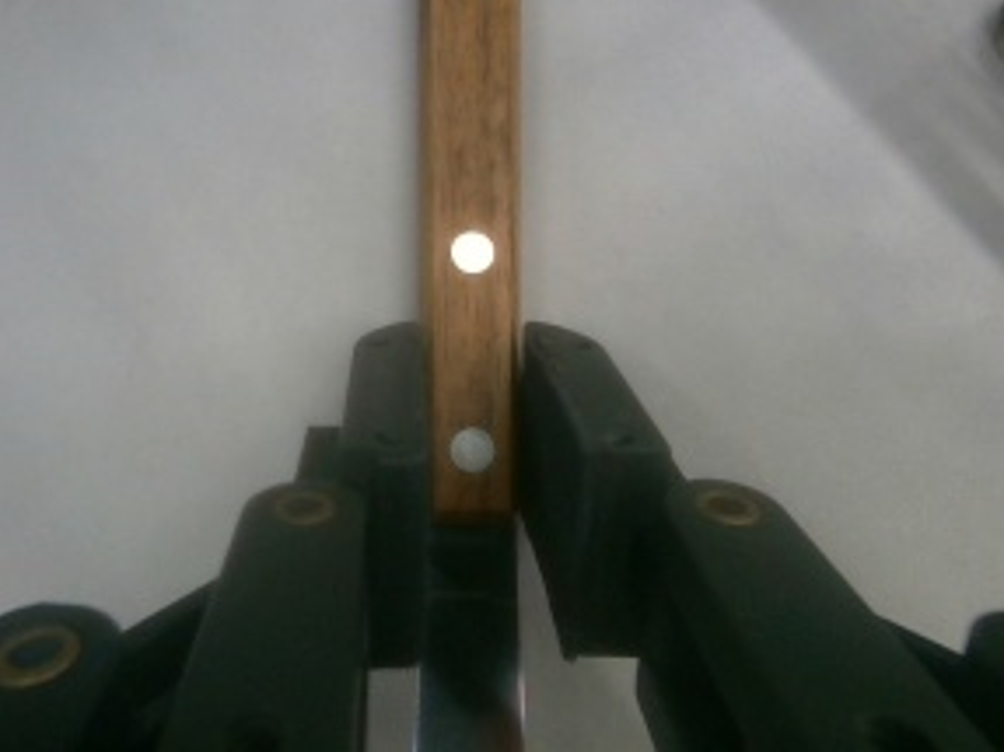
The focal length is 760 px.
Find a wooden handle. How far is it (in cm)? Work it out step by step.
Pixel: (481, 362)
Opposite edges: (425, 216), (515, 216)
Span in the image = 515 - 425 = 90 px
True span ≈ 1.1 cm
Depth = focal length × true span / span in the image = 760 × 1.1 / 90 = 9.3 cm
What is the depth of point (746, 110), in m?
0.12
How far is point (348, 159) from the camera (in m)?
0.12
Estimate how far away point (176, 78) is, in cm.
12.5
